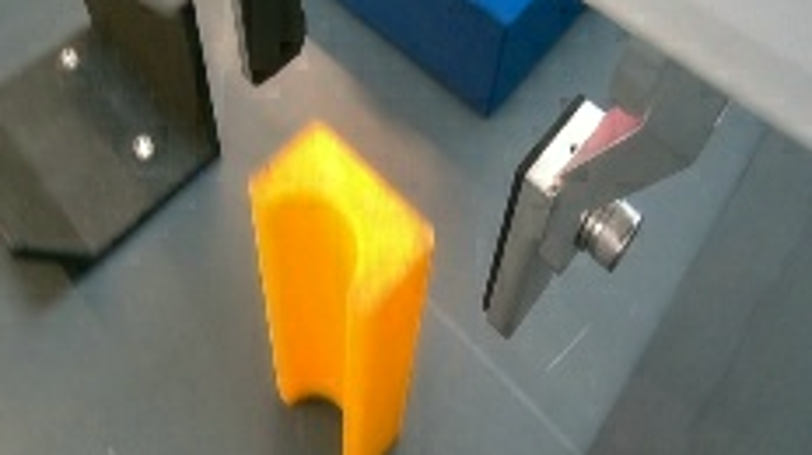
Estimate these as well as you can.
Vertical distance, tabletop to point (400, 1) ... 0.025 meters
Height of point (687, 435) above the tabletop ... 0.034 meters
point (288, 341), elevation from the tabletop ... 0.041 meters
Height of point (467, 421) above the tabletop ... 0.000 meters
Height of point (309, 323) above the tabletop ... 0.048 meters
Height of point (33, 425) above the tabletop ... 0.000 meters
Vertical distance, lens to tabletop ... 0.217 meters
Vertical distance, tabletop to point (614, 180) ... 0.145 meters
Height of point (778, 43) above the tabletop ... 0.179 meters
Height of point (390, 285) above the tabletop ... 0.100 meters
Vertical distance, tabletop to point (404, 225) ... 0.100 meters
